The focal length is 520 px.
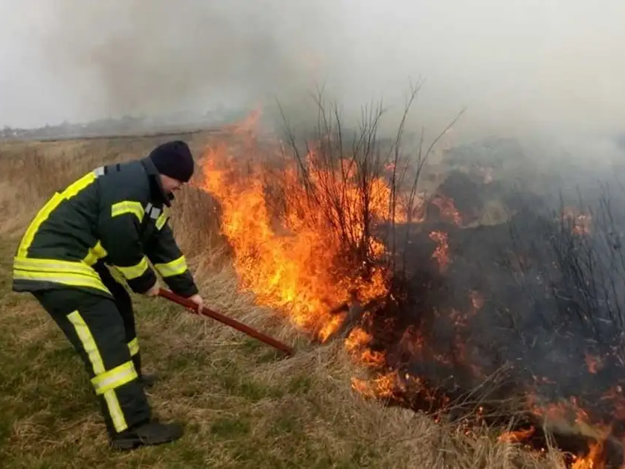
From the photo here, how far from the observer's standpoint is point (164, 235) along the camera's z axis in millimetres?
4116

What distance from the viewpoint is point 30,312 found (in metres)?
6.47

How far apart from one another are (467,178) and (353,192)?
2.58m

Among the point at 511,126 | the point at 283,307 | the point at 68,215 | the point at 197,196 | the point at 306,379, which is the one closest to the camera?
the point at 68,215

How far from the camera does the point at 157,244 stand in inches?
162

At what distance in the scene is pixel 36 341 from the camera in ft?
18.3

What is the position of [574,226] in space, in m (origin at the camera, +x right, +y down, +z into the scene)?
(2.79, -0.08, 5.62)

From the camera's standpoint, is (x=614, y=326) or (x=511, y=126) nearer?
(x=614, y=326)

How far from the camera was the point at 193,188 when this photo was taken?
8.88 meters

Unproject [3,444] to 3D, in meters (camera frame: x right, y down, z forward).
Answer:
(-2.34, 1.59, 3.84)

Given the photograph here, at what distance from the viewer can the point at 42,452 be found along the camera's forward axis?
3.72 meters

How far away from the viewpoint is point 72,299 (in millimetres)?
3479

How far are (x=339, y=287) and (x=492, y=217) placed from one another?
9.11ft

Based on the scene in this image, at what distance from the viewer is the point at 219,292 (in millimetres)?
6672

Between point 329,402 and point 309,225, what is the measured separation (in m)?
2.80

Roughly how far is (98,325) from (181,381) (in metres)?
1.43

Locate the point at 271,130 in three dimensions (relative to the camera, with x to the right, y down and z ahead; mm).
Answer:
(-859, -2152, 10712)

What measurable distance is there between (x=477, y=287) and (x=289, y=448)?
120 inches

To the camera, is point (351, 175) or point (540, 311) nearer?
point (540, 311)

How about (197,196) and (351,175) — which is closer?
(351,175)

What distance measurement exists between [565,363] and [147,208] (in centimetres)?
404

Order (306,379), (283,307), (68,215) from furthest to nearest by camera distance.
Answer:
(283,307), (306,379), (68,215)

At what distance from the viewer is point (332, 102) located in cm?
920
